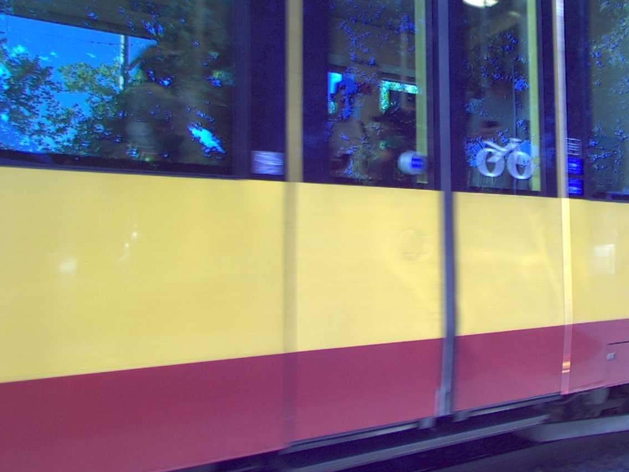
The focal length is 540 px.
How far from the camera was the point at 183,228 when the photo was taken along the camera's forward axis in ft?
6.81

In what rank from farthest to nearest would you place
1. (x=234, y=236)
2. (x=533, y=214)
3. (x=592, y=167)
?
(x=592, y=167) > (x=533, y=214) > (x=234, y=236)

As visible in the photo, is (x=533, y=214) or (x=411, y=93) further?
(x=533, y=214)

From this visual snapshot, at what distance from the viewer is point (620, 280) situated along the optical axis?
9.67 feet

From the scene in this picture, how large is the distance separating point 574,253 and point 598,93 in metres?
1.18

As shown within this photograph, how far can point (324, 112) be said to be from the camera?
2326 mm

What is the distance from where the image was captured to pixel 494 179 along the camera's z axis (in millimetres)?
3012

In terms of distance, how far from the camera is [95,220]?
6.45 ft

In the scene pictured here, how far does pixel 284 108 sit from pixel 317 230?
0.49 meters

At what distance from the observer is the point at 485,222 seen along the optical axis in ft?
8.50

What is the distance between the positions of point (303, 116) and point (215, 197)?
0.48 meters

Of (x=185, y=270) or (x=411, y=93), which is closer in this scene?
(x=185, y=270)

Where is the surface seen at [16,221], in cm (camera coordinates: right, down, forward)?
(-93, -5, 190)

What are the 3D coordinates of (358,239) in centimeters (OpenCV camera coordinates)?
(19, 2, 232)

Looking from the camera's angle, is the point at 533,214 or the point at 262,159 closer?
the point at 262,159

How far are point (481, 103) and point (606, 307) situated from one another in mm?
1338

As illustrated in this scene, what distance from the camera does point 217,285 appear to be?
2103 mm

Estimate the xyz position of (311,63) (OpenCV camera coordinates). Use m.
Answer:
(-0.01, -0.63, 2.10)

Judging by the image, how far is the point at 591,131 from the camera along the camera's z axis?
10.2 ft

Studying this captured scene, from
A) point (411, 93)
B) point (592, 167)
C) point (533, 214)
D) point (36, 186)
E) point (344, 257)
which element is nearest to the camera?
point (36, 186)

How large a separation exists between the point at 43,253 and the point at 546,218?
2250 mm

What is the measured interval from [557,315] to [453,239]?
773 mm

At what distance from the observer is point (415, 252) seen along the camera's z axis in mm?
2427
